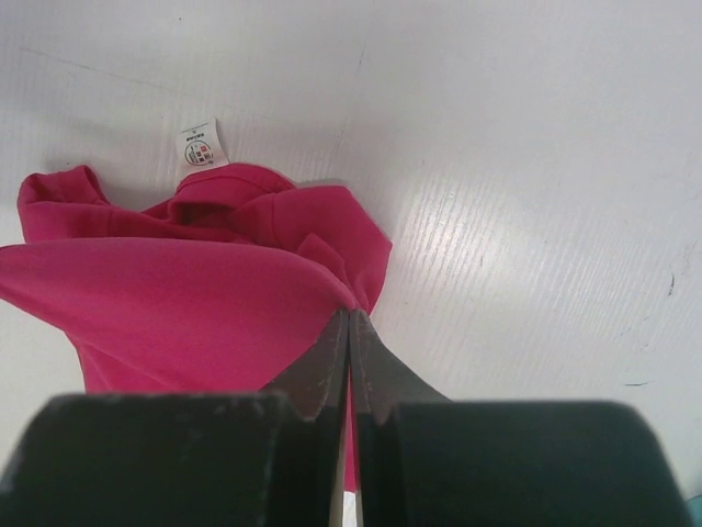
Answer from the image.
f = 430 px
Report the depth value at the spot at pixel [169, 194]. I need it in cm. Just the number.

25.5

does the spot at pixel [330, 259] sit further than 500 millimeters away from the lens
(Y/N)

N

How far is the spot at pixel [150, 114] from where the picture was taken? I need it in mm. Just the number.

244

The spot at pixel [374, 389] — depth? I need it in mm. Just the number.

81

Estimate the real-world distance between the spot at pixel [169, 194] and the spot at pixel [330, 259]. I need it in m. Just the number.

0.110

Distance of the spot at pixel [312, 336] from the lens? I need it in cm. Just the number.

15.8

